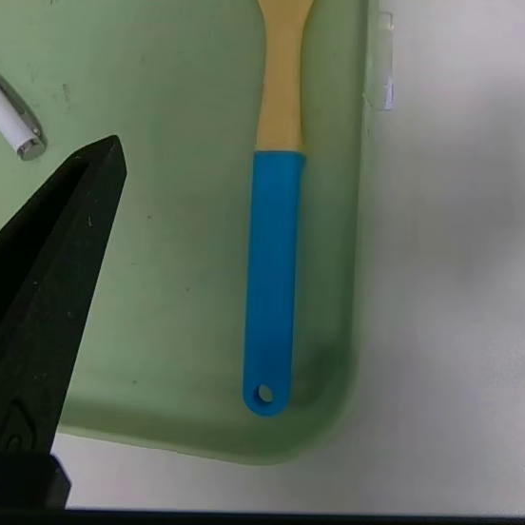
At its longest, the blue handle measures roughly 3 in.
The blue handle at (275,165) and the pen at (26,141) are 4 in apart.
